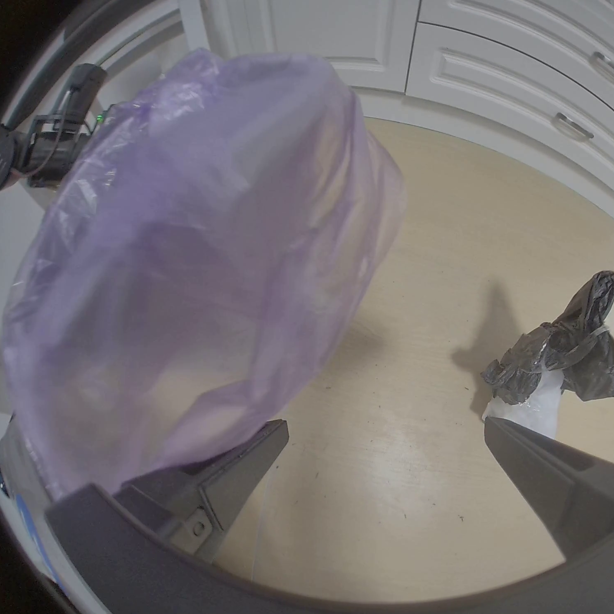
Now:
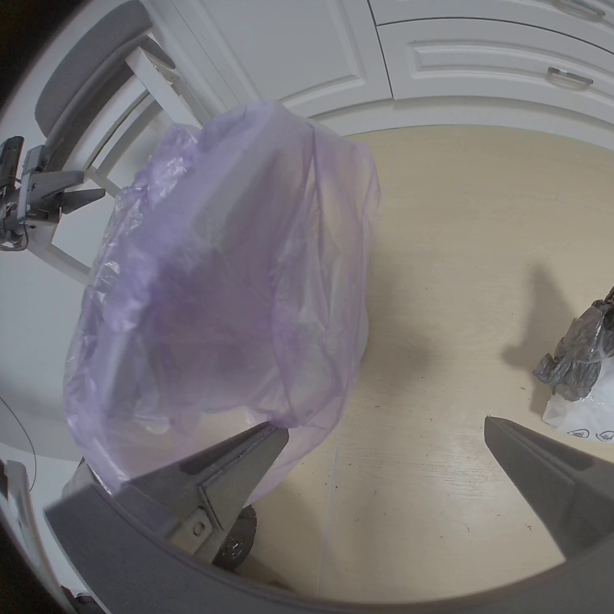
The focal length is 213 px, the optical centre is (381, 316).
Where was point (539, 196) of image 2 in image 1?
[511, 222]
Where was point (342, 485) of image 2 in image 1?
[284, 465]
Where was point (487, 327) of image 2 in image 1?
[443, 328]
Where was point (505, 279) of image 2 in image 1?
[466, 288]
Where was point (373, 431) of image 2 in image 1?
[320, 412]
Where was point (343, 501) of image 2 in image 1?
[283, 482]
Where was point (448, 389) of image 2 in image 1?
[399, 379]
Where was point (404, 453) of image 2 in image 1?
[350, 437]
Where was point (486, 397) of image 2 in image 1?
[433, 392]
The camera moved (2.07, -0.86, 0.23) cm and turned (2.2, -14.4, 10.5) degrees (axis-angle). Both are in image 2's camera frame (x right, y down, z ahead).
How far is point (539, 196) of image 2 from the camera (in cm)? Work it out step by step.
Match in image 1: (511, 222)
Lens distortion: too large to triangulate
Estimated depth ≈ 29.1 cm
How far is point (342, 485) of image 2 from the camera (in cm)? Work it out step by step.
Match in image 1: (284, 465)
Lens distortion: too large to triangulate
Estimated depth ≈ 22.0 cm
